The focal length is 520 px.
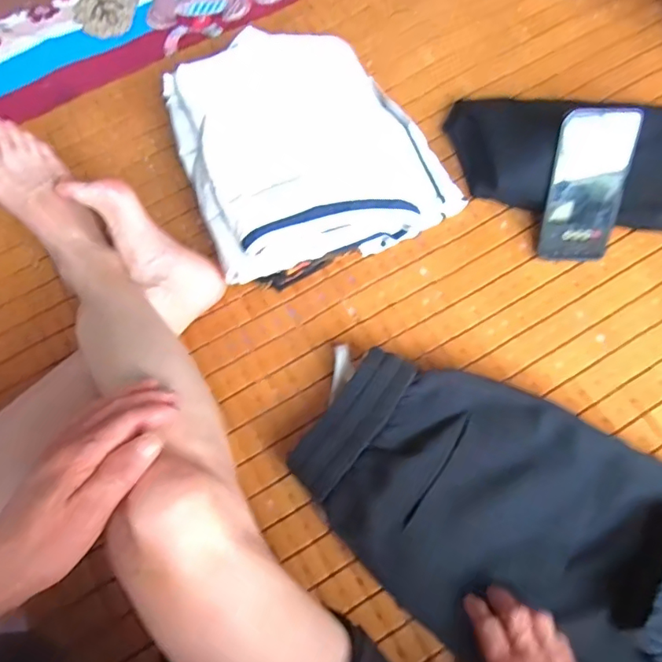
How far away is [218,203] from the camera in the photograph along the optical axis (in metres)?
0.558

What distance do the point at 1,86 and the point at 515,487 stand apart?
857 millimetres

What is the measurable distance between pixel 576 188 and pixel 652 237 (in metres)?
0.135

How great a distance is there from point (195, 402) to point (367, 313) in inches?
10.29

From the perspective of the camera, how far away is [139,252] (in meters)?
0.563

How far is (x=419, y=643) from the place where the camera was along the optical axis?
0.483 meters

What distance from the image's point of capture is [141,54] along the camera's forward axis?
2.483ft

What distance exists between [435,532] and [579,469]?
154 mm

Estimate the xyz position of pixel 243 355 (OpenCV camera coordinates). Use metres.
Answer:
(-0.100, 0.028, 0.594)

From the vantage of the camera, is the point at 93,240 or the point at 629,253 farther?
the point at 629,253

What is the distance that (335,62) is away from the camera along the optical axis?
2.137 ft

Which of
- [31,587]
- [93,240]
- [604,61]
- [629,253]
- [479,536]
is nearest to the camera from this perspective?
[31,587]

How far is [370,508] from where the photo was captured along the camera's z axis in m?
0.476

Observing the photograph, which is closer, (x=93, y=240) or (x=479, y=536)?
(x=479, y=536)

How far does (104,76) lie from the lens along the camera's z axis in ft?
2.482

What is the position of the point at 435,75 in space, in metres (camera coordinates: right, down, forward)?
(0.147, -0.359, 0.733)

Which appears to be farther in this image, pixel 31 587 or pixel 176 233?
pixel 176 233

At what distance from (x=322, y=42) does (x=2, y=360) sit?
0.543 m

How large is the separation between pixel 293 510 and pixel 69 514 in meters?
0.280

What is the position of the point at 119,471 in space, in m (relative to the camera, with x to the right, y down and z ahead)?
(-0.122, 0.081, 0.302)

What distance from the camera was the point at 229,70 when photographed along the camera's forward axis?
614 mm

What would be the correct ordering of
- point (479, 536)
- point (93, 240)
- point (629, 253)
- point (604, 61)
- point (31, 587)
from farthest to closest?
point (604, 61) > point (629, 253) > point (93, 240) > point (479, 536) > point (31, 587)

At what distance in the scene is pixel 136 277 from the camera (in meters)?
0.563
